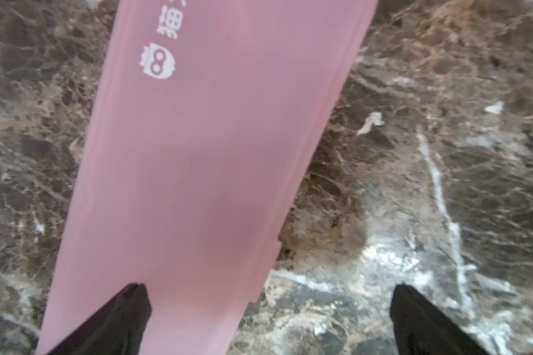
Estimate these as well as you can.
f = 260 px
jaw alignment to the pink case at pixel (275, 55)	right: 2 millimetres and up: 76 millimetres
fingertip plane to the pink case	24 millimetres
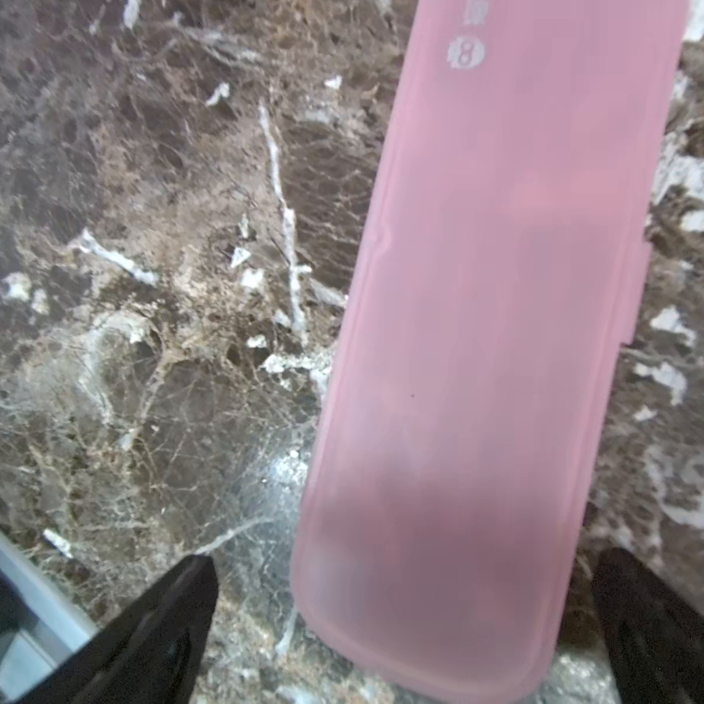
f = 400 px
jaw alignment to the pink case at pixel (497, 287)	right: 30 millimetres and up: 50 millimetres
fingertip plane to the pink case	56 millimetres
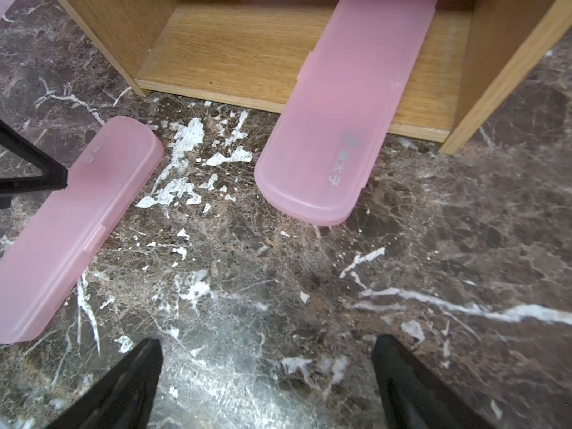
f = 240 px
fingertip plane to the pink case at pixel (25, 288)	97 millimetres
